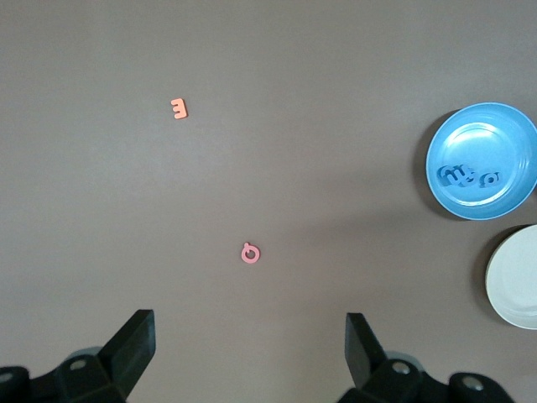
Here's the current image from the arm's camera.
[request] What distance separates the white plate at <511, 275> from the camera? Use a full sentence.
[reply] Seen from the camera, the white plate at <511, 275> lies at a depth of 23.5 inches.
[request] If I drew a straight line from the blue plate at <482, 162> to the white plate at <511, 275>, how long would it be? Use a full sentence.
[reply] As the crow flies, the blue plate at <482, 162> to the white plate at <511, 275> is 8.7 inches.
